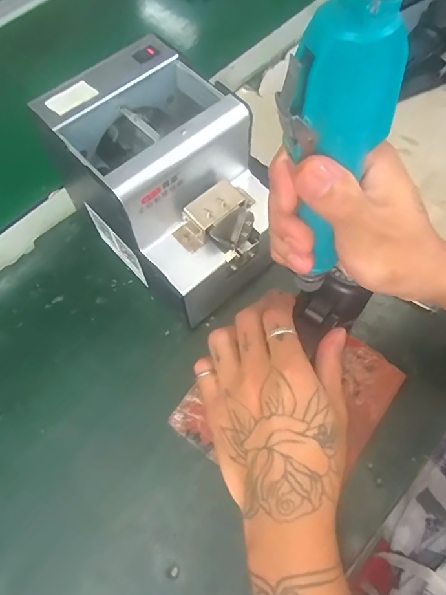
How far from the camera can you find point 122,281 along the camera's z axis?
1.376 feet

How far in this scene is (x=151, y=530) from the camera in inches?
12.88

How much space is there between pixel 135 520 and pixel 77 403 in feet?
0.354

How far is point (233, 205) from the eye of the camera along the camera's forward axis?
33.2cm

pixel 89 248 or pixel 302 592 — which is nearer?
pixel 302 592

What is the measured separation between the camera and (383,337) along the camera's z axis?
0.389 metres

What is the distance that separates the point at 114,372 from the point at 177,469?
10.2 centimetres

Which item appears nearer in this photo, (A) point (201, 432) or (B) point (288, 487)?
(B) point (288, 487)

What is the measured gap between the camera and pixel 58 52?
0.901 metres

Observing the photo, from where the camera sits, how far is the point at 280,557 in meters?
0.250

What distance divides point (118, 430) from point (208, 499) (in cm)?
9.4

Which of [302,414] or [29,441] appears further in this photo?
[29,441]

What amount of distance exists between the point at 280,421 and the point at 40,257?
11.78 inches

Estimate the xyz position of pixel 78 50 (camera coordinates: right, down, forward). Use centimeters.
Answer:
(-30.5, -52.2, 89.5)

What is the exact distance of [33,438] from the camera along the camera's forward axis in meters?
0.358

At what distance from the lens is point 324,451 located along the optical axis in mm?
263

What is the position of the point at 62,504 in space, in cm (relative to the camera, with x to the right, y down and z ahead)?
(-12.7, 16.3, 33.4)

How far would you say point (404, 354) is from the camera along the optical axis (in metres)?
0.389

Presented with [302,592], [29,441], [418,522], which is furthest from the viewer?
[418,522]

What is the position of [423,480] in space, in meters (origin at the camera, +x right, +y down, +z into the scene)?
(0.234, 0.213, 0.496)

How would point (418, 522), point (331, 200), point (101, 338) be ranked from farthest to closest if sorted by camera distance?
point (418, 522) → point (101, 338) → point (331, 200)

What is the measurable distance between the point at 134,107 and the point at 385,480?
36.8cm

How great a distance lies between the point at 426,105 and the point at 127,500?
1.775 ft
